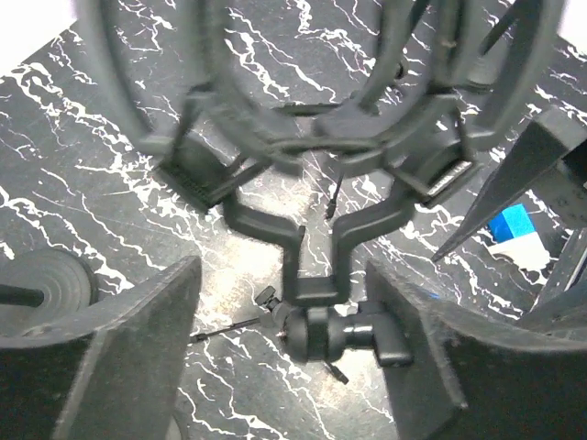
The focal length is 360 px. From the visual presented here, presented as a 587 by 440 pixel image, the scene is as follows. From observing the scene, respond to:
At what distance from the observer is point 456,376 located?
73 millimetres

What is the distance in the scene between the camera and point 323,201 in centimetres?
45.2

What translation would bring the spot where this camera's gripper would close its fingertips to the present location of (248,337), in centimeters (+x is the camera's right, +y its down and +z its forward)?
(-4.1, 11.0, 25.0)

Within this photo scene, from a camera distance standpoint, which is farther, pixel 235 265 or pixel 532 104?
pixel 532 104

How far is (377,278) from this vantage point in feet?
0.437

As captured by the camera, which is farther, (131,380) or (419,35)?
(419,35)

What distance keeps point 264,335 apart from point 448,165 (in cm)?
33.4

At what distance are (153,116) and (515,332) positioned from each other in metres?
0.466

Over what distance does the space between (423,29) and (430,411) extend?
0.599 m

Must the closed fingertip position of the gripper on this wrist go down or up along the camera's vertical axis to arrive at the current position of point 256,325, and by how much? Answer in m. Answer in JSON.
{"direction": "down", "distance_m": 0.098}

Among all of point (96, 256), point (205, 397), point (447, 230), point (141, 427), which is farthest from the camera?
point (447, 230)

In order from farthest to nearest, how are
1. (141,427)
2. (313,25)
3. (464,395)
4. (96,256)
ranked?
1. (313,25)
2. (96,256)
3. (141,427)
4. (464,395)

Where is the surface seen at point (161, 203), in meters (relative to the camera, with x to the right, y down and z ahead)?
(-0.149, -0.024, 0.429)

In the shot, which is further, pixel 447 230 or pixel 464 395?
pixel 447 230

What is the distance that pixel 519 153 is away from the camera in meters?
0.175

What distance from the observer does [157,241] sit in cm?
41.6

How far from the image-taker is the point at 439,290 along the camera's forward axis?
0.439m

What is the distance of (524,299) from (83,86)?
624 mm

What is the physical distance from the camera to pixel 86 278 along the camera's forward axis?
0.384 metres

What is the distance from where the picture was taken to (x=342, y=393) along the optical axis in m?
0.395

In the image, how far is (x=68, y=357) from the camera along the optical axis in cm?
6.1

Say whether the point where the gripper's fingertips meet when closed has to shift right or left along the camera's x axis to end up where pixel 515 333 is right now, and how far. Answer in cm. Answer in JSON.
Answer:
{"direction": "right", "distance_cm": 5.1}

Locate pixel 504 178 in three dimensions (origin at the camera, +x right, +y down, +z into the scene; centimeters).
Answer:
(11.6, -2.4, 19.0)

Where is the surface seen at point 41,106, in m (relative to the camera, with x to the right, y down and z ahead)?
(-0.306, -0.145, 0.444)

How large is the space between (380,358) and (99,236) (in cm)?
39.1

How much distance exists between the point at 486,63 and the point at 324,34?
24.2 cm

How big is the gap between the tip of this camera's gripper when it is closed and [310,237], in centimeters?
29.0
